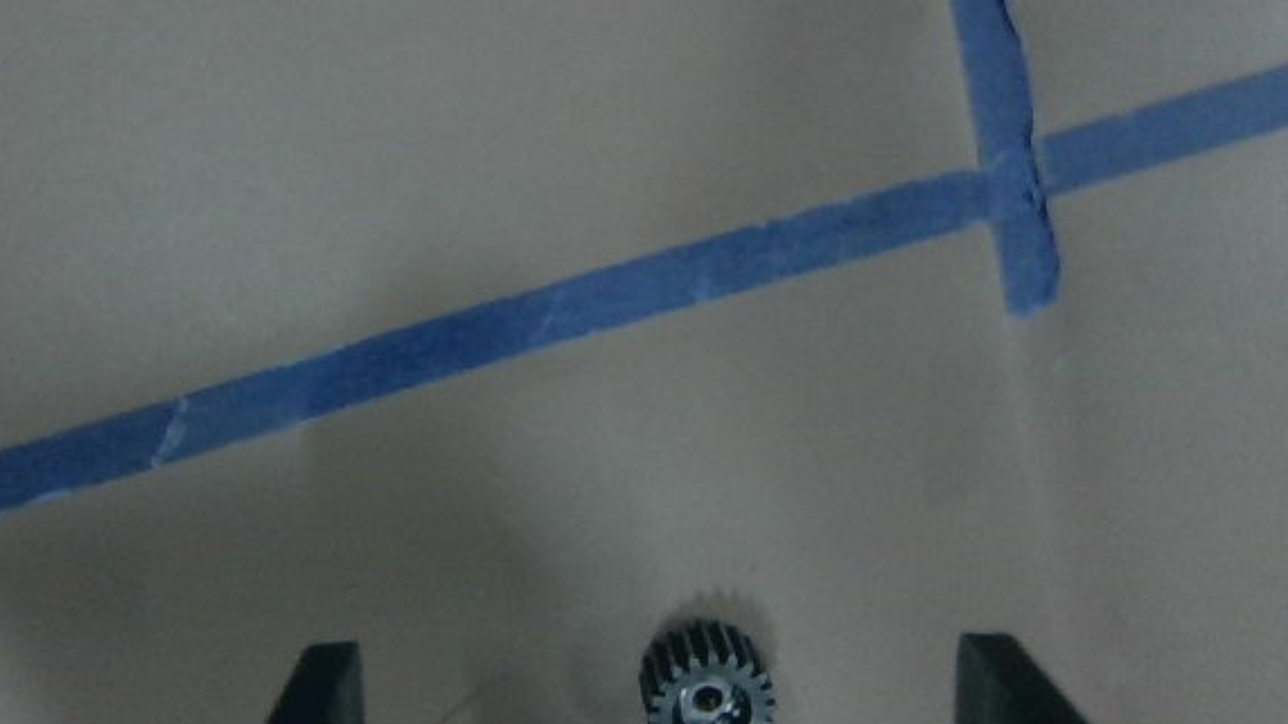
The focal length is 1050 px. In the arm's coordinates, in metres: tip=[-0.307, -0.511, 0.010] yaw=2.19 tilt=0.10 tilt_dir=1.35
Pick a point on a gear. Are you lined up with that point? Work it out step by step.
Gear: at (709, 700)
Where the gripper would land: (638, 610)
Error right in the image ≈ 0.012 m
Error up in the image ≈ -0.016 m
Image right, in the arm's axes = (cos(yaw), sin(yaw)) = (cos(2.19), sin(2.19)) = (-0.580, 0.814)
Image up, in the arm's axes = (-sin(yaw), cos(yaw)) = (-0.814, -0.580)
Move = error right × image right + error up × image up = 0.012 × (-0.580, 0.814) + (-0.016) × (-0.814, -0.580) = (0.006, 0.019) m
Target = tip + move = (-0.307, -0.511) + (0.006, 0.019) = (-0.301, -0.492) m
Distance to move = √(0.006² + 0.019²) = 0.01992 m
Lined up (within 0.02 m)? 0.01992 < 0.02, so yes
